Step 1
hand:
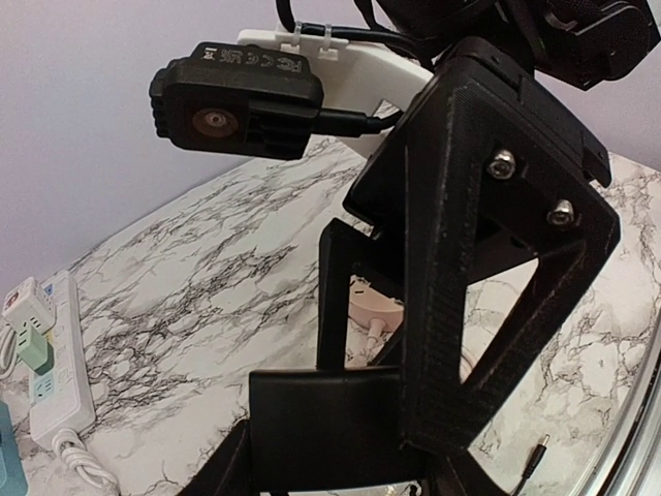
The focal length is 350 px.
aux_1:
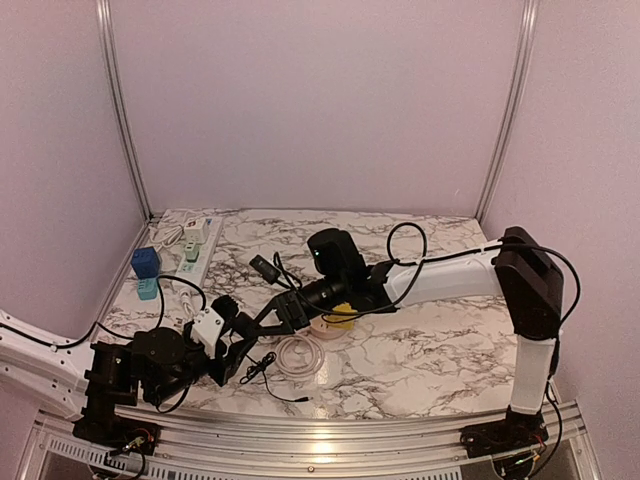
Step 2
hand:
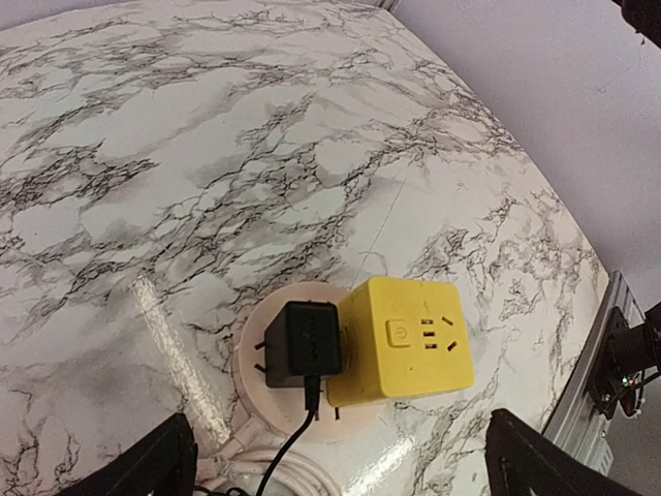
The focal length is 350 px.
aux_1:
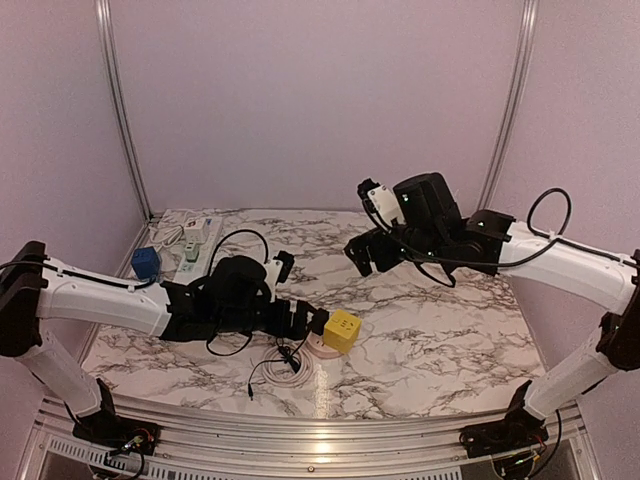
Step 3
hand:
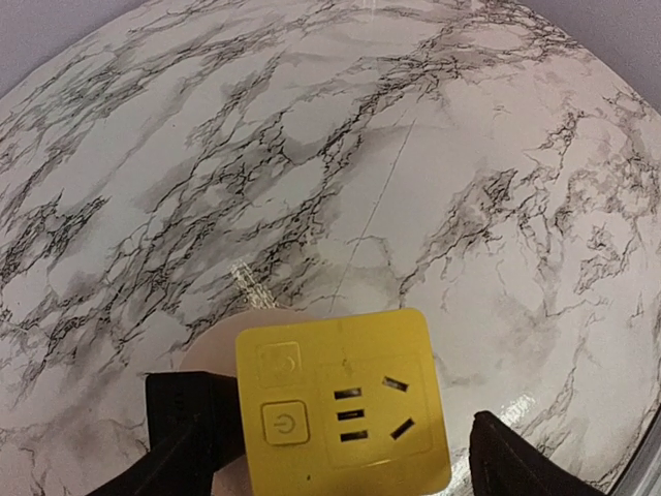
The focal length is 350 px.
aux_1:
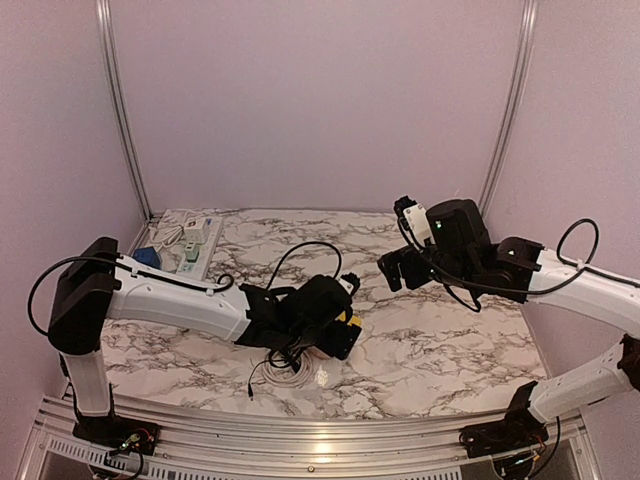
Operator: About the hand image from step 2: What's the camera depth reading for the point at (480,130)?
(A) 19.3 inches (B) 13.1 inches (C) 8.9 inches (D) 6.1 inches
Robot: (A) 19.3 inches
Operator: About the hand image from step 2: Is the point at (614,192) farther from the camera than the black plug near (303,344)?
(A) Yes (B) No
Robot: (A) Yes
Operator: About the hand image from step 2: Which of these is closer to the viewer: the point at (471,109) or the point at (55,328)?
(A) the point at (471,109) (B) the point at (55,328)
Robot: (B) the point at (55,328)
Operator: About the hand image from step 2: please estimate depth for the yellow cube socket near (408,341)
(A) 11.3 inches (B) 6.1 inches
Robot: (B) 6.1 inches
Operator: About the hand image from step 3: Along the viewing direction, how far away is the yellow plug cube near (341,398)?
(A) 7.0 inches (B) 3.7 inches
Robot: (B) 3.7 inches
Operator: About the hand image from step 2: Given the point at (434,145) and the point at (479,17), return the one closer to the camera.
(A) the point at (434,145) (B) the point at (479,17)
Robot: (A) the point at (434,145)
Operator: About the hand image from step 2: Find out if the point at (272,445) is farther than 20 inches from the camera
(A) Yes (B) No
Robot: (B) No
